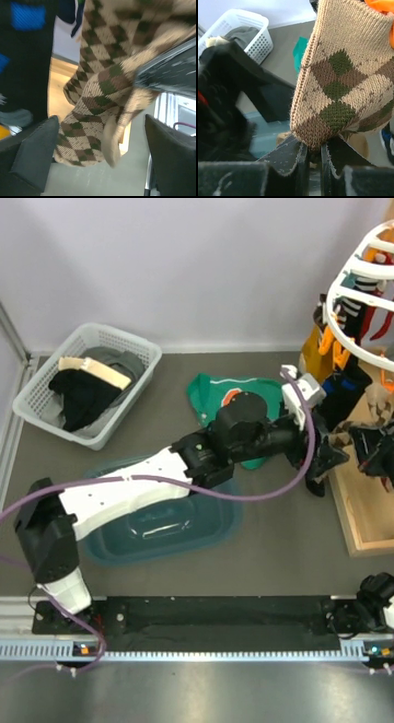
* **further back: the surface at (x=321, y=42) or the surface at (x=211, y=113):** the surface at (x=211, y=113)
* **camera proximity the surface at (x=343, y=43) vs the surface at (x=220, y=112):** the surface at (x=343, y=43)
* **the surface at (x=198, y=195)/the surface at (x=321, y=32) closer to camera:** the surface at (x=198, y=195)
* **Distance (the surface at (x=220, y=112), the surface at (x=198, y=195)):** 6.6 inches
* **lens-to-surface at (x=360, y=37) distance:** 3.9 inches
* **3D distance between the surface at (x=343, y=43) and the surface at (x=360, y=37):** 0.3 inches
* **d(the surface at (x=321, y=32), the surface at (x=211, y=113)):** 5.0 inches
